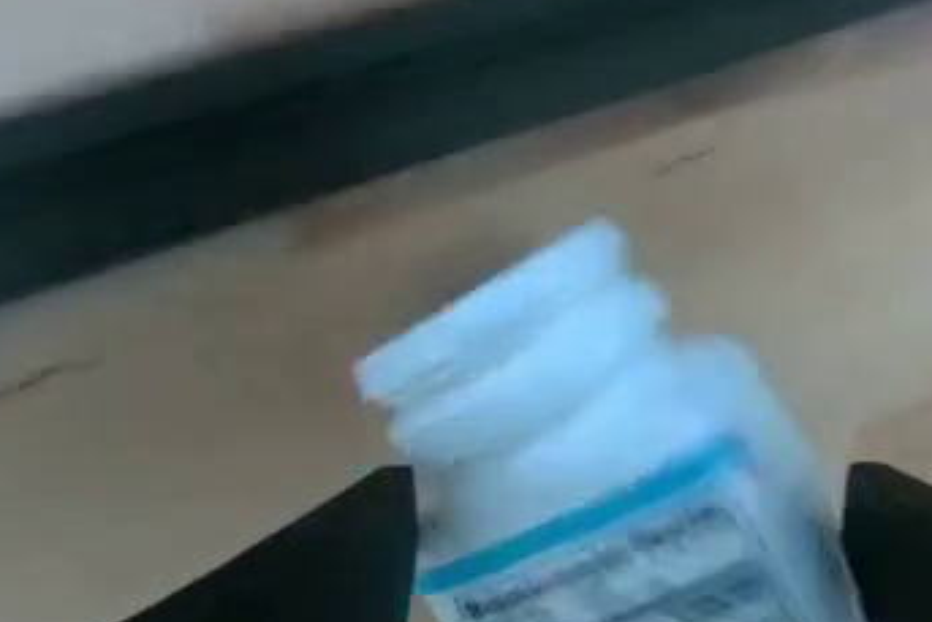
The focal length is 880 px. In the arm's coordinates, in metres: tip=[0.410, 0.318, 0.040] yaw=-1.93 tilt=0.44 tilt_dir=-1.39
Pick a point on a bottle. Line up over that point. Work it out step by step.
Bottle: pixel (639, 590)
Where the gripper would land: (630, 508)
Offset right in the picture ≈ -0.002 m
Offset up in the picture ≈ -0.008 m
Picture right, in the arm's axes = (cos(yaw), sin(yaw)) = (cos(-1.93), sin(-1.93)) = (-0.352, -0.936)
Picture up, in the arm's axes = (-sin(yaw), cos(yaw)) = (0.936, -0.352)
Move = offset right * picture right + offset up * picture up = -0.002 * (-0.352, -0.936) + (-0.008) * (0.936, -0.352) = (-0.007, 0.005) m
Target = tip + move = (0.410, 0.318) + (-0.007, 0.005) = (0.403, 0.323) m
Length of the move = sqrt((-0.007)^2 + 0.005^2) = 0.009 m
Lined up before the move (within 0.02 m)? 0.009 < 0.02, so yes
